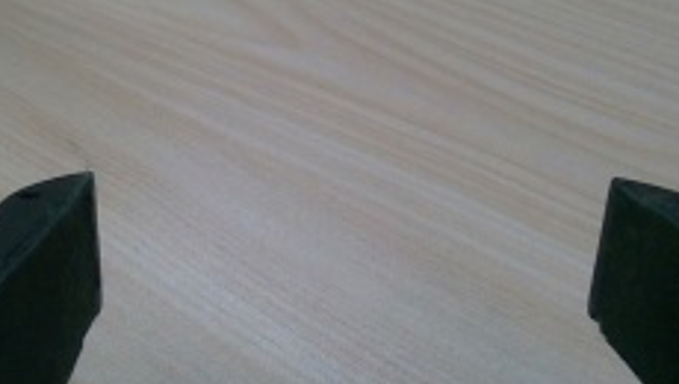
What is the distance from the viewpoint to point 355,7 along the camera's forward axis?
9.69 inches

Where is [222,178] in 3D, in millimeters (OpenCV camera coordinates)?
(-35, -4, 189)

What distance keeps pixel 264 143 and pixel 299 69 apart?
0.037 meters

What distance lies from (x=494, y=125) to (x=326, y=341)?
95 millimetres

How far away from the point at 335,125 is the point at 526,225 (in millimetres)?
65

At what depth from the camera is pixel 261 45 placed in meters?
0.227

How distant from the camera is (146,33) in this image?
0.739 ft

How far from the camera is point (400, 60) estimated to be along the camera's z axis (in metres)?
0.229

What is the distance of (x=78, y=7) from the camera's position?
0.231 meters

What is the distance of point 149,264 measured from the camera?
16.9 cm

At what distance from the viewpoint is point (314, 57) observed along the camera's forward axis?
225 mm

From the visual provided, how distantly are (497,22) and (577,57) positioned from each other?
0.032m

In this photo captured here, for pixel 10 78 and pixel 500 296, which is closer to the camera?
pixel 500 296

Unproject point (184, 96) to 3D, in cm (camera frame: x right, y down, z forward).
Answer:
(-5.1, -3.2, 20.8)

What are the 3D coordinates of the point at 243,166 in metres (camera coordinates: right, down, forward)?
(-0.029, -0.008, 0.192)

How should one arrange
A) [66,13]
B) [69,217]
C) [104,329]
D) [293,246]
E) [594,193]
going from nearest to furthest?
1. [69,217]
2. [104,329]
3. [293,246]
4. [594,193]
5. [66,13]

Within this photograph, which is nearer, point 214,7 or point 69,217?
point 69,217

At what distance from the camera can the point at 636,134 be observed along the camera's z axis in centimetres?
21.7

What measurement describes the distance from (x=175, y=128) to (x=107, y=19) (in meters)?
0.063

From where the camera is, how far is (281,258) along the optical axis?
0.174 meters

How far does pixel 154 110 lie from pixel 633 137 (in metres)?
0.155

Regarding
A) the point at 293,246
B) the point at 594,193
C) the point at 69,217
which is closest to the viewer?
the point at 69,217
